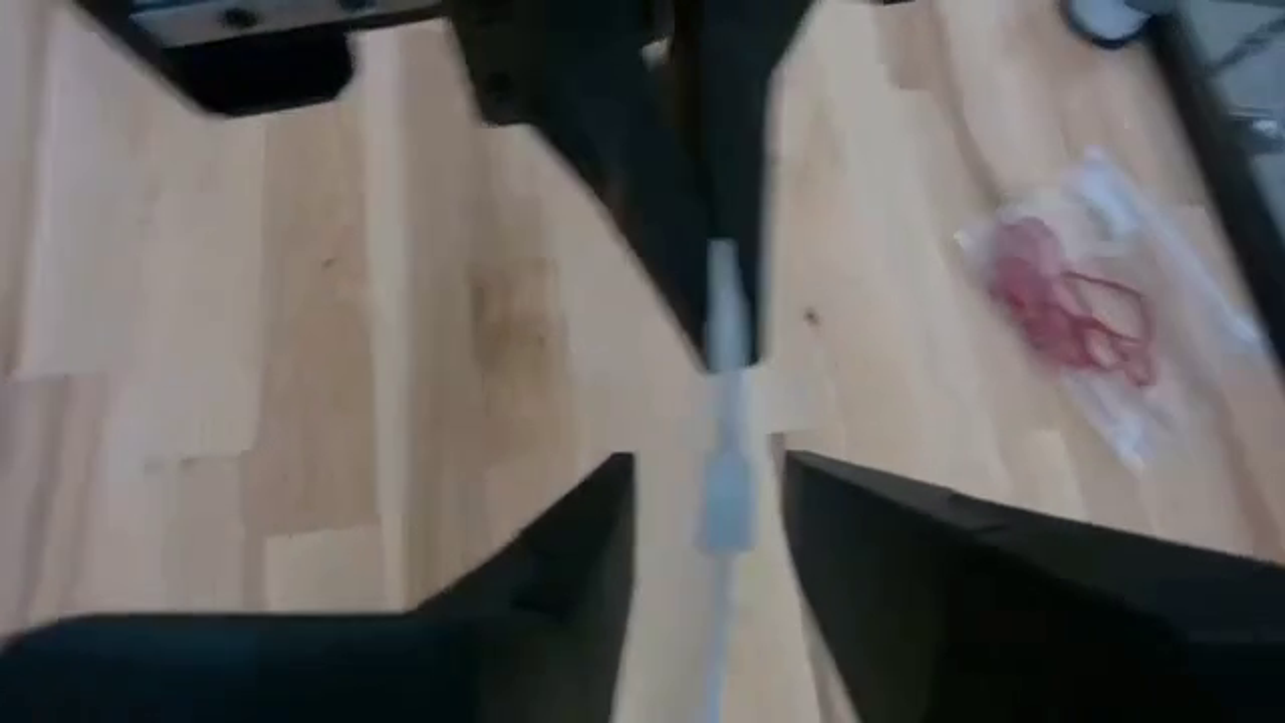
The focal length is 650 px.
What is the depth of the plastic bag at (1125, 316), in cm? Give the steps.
Physical span ≈ 15.8 cm
Endpoints: (1029, 200), (1198, 404)
Span in the image = √((1198 - 1029)² + (404 - 200)²) = 265 px
Depth = focal length · physical span / span in the image = 650 · 15.8 / 265 = 38.8 cm
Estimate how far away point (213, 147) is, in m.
0.296
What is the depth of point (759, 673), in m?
0.286
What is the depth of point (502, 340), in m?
0.302
